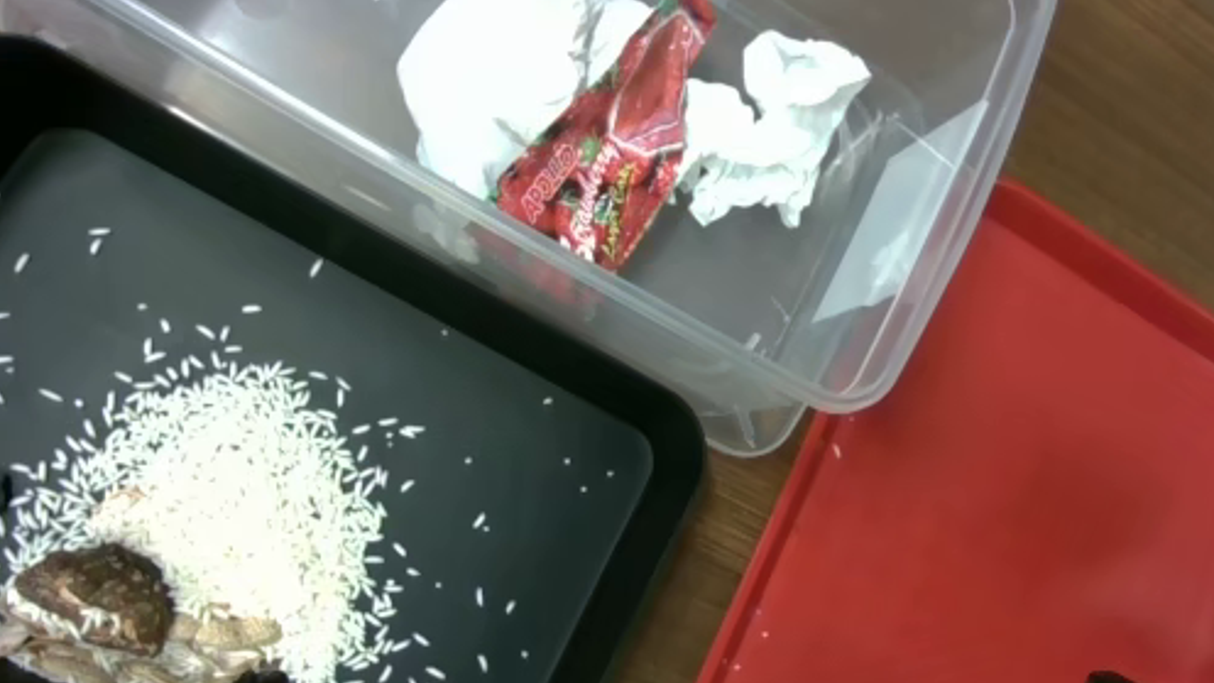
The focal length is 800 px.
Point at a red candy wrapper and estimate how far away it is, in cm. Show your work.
Pixel: (586, 187)
Opposite edges: (589, 88), (677, 169)
Span in the image = √((677 - 589)² + (169 - 88)²) = 120 px
True span ≈ 4.4 cm
Depth = focal length × true span / span in the image = 800 × 4.4 / 120 = 29.3 cm
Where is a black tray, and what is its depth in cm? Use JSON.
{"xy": [559, 446], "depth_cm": 30.9}
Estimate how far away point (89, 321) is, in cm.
26.9
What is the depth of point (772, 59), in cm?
32.3
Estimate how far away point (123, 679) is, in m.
0.26
